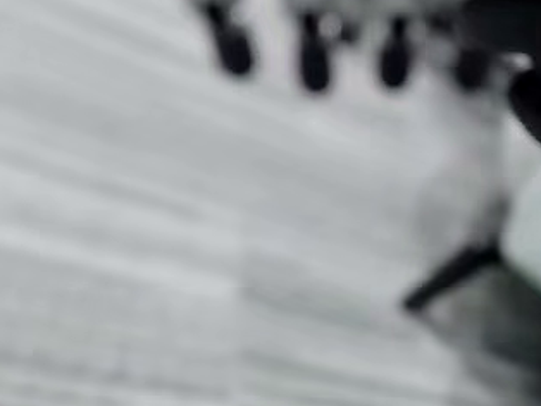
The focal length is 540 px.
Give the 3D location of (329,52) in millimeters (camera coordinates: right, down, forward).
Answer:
(20, -51, 178)

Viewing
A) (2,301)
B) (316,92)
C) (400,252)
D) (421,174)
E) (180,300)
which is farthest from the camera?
(421,174)

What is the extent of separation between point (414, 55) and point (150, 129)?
0.514 metres

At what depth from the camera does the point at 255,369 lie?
0.451 metres

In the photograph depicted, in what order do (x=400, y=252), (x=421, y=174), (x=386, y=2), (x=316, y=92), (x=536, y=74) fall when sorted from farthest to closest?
(x=421, y=174)
(x=400, y=252)
(x=316, y=92)
(x=386, y=2)
(x=536, y=74)

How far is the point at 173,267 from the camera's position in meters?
0.500

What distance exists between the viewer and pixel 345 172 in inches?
30.59

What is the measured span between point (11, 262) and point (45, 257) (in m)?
0.024

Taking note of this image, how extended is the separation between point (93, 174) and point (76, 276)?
131mm

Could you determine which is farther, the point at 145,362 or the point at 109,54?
the point at 109,54

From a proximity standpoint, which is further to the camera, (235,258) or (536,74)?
(235,258)

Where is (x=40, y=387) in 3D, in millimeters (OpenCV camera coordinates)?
(-136, 113, 373)

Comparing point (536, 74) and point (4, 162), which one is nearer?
point (536, 74)

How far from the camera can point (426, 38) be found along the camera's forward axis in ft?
0.556

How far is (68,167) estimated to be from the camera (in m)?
0.547

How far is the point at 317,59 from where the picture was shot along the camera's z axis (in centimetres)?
17.8

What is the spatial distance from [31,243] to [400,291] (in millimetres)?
368

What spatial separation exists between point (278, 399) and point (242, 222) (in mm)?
209

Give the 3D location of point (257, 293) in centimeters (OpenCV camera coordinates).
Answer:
(-1.0, 8.4, 52.0)

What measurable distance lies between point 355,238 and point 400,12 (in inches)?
20.52

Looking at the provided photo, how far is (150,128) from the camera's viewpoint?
654 millimetres

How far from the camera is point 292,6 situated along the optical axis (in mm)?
157

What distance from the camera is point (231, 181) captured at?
2.110ft
